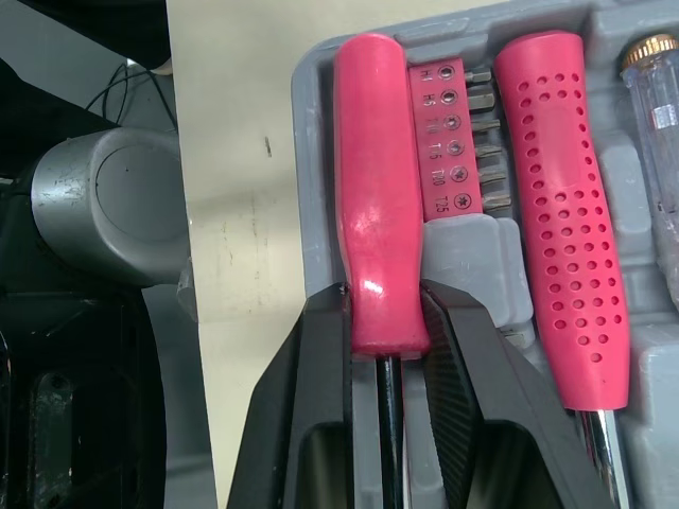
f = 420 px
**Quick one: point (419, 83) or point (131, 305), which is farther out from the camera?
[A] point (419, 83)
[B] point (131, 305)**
[B]

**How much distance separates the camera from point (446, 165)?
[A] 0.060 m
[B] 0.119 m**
[B]

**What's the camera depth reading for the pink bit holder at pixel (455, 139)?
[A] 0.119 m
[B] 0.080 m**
[A]

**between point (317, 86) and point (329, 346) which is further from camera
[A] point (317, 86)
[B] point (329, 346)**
[A]

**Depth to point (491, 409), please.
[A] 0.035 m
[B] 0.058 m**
[B]

